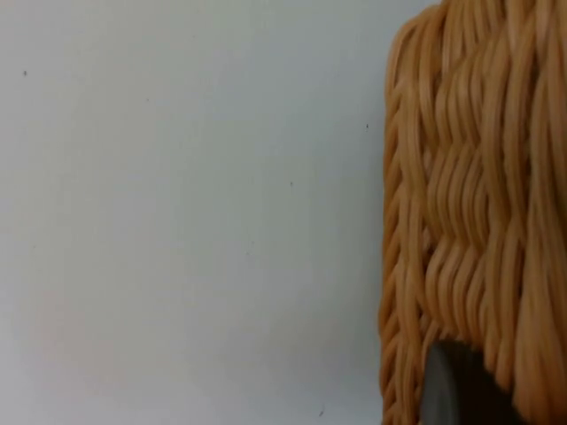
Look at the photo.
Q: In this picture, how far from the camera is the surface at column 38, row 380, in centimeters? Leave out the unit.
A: 18
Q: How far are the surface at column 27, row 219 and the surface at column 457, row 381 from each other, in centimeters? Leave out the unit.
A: 13
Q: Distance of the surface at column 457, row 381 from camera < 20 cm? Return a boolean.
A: True
